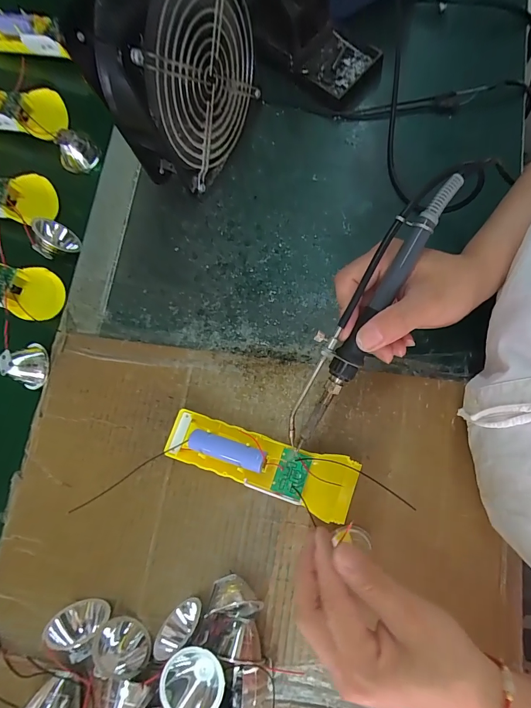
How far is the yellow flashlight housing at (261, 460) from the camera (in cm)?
29.7
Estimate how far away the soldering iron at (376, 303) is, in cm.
24.5
